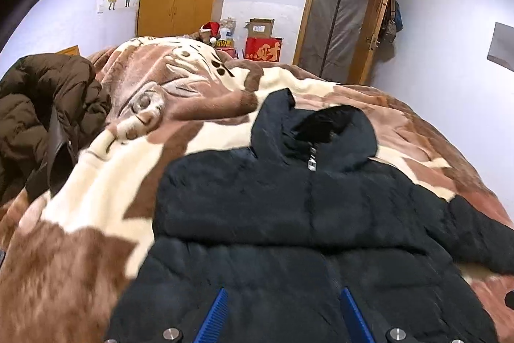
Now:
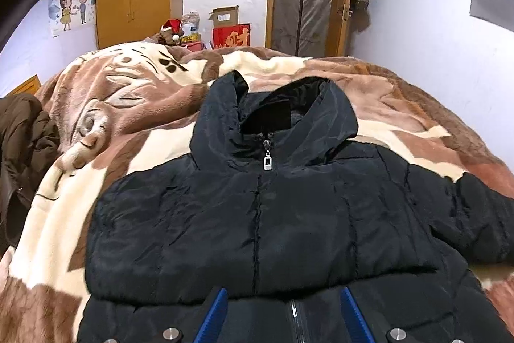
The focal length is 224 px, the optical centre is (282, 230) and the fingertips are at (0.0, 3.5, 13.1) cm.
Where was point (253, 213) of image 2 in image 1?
[308, 196]
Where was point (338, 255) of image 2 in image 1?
[364, 230]
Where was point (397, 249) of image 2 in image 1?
[401, 234]
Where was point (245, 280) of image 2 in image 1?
[302, 235]
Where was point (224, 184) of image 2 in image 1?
[285, 173]
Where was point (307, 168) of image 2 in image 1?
[341, 173]
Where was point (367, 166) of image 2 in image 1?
[383, 180]
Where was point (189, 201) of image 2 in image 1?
[258, 179]
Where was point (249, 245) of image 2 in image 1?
[305, 215]
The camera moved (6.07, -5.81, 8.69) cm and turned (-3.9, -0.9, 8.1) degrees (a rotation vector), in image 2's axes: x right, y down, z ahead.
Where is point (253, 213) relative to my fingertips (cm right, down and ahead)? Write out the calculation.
In image 1: (308, 196)
Lens distortion: small
With the camera's turn undone = (308, 196) rotated by (3.9, 0.9, -8.1) degrees = (306, 177)
Disparity in x = 306 − 253 = 53 px
Pixels from centre = 306 − 282 = 24 px
Depth = (focal length × move right − pixels from centre × move ahead) ÷ disparity = (224 × 6.07 − 24 × 8.69) ÷ 53 = (1359.68 − 208.56) ÷ 53 = 1151.12 ÷ 53 = 21.7 cm
Right of the camera = (x − centre x) × depth ÷ focal length = (253 − 282) × 21.7 ÷ 224 = -2.8 cm
Down from the camera = (y − centre y) × depth ÷ focal length = (213 − 230) × 21.7 ÷ 224 = -1.6 cm
Offset = (right, down, depth) − fingertips = (-2.8, -1.6, 21.7) − (0.0, 3.5, 13.1) = (-2.8, -5.1, 8.6) cm
Between the fingers? no
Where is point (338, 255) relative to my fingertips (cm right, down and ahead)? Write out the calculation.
In image 1: (364, 230)
Lens distortion: small
With the camera's turn undone = (364, 230) rotated by (3.9, 0.9, -8.1) degrees = (366, 203)
Disparity in y = 203 − 255 = -52 px
Pixels from centre = 203 − 230 = -27 px
Depth = (focal length × move down − pixels from centre × move ahead) ÷ disparity = (224 × (-5.81) − (-27) × 8.69) ÷ (-52) = (-1301.44 − (-234.63)) ÷ (-52) = -1066.81 ÷ (-52) = 20.5 cm
Right of the camera = (x − centre x) × depth ÷ focal length = (338 − 282) × 20.5 ÷ 224 = 5.1 cm
Down from the camera = (y − centre y) × depth ÷ focal length = (255 − 230) × 20.5 ÷ 224 = 2.3 cm
Offset = (right, down, depth) − fingertips = (5.1, 2.3, 20.5) − (0.0, 3.5, 13.1) = (5.1, -1.2, 7.4) cm
Between the fingers? no
